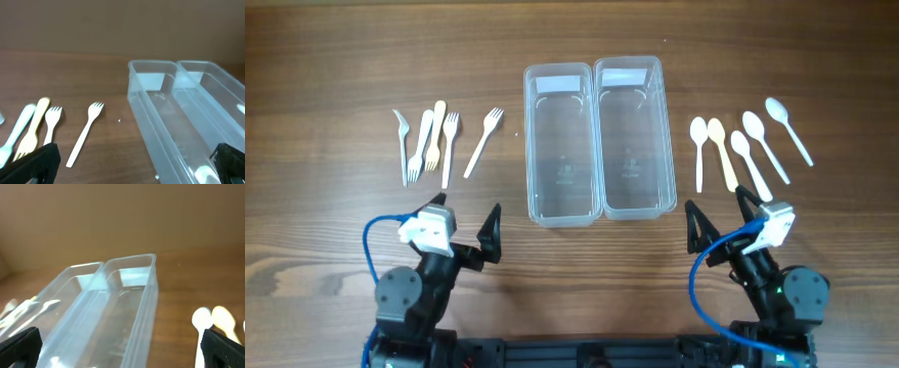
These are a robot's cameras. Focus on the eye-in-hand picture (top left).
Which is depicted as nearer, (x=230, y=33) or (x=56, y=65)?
(x=56, y=65)

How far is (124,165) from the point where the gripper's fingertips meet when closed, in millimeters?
215

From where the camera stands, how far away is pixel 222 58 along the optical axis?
743mm

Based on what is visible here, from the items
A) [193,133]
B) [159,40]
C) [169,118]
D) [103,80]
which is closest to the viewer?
[193,133]

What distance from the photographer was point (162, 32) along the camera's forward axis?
608 millimetres

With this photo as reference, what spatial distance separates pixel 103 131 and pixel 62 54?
35.5 centimetres

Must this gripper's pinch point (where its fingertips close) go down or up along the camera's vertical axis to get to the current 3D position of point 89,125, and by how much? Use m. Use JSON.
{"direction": "down", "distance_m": 0.034}

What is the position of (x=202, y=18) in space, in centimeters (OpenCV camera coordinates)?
(30.4, -28.0, 59.7)

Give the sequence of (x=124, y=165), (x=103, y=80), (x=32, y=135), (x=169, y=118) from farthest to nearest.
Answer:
(x=103, y=80) → (x=169, y=118) → (x=32, y=135) → (x=124, y=165)

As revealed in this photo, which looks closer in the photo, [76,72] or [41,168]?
[41,168]

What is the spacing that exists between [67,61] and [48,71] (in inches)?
3.05

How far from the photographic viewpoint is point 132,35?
597 mm

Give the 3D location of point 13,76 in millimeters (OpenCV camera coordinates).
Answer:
(-280, -39, 453)

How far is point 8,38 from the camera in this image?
540 mm

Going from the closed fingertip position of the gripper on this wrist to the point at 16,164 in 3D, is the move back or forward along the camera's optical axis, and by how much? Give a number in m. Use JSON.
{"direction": "back", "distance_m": 0.024}

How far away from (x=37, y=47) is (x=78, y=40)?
0.132m

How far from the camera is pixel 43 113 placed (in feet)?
1.157

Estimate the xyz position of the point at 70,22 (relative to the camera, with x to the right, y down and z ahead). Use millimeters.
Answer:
(-163, -219, 537)

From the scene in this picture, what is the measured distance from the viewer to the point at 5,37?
21.15 inches

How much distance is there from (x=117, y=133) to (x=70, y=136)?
0.298 feet

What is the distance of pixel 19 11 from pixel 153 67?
415 mm

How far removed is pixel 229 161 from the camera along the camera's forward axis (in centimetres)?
7.7

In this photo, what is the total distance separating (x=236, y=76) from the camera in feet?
2.092

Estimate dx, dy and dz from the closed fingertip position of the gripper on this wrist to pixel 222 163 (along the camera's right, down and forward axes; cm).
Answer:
(4.5, 0.4, -1.2)

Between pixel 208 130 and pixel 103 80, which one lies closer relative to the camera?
pixel 208 130

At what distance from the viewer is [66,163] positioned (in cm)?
28.2

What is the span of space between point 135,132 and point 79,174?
13.2 cm
